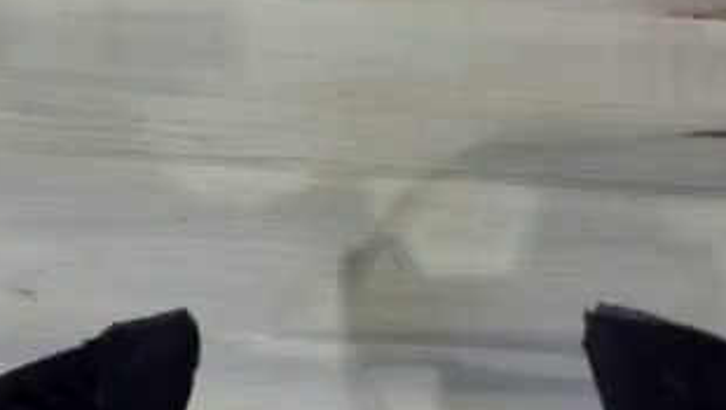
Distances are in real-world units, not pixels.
Between pixel x=106, y=94 and pixel x=270, y=303, the distance is 141 mm.
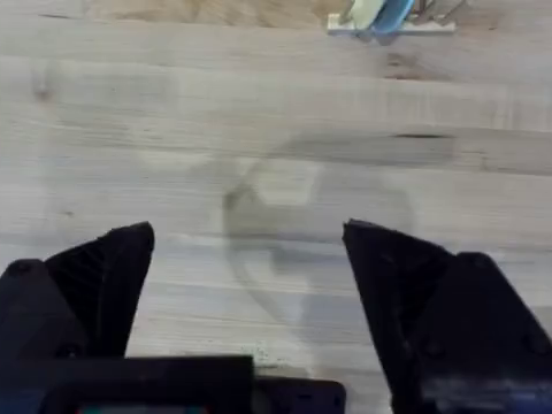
Between pixel x=469, y=40 and pixel x=377, y=163, the distance is 157 mm.
